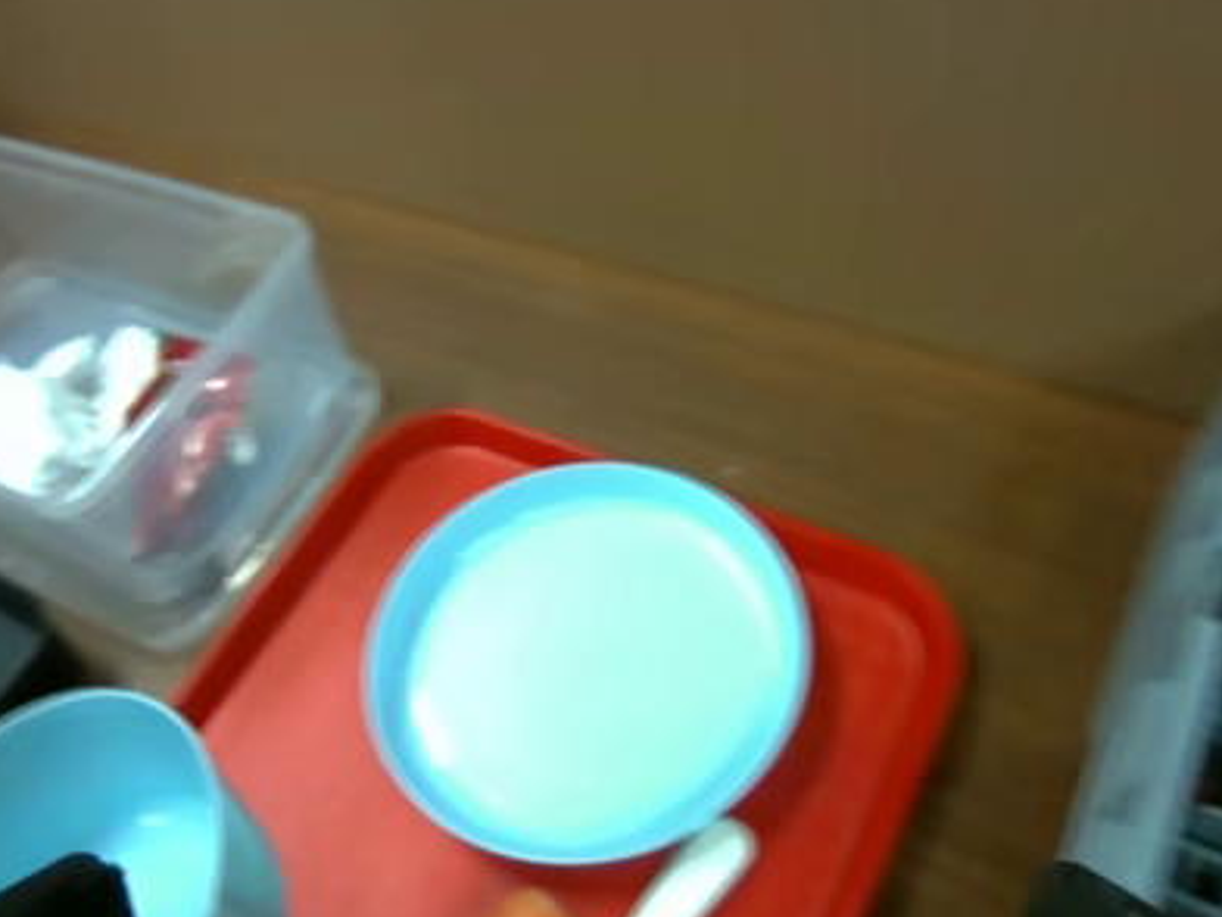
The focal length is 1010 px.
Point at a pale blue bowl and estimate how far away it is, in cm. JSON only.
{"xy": [85, 775], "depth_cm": 27.1}
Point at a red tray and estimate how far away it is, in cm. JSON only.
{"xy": [397, 887], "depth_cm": 40.1}
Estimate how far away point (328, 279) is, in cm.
61.5
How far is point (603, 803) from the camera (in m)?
0.400
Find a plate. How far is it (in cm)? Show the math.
Location: (590, 622)
Opposite edges: (369, 664), (808, 664)
Apparent span = 808 - 369 = 439 px
Real span ≈ 18.5 cm
Distance = focal length * real span / apparent span = 1010 * 18.5 / 439 = 42.6 cm
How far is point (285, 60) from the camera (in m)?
0.582
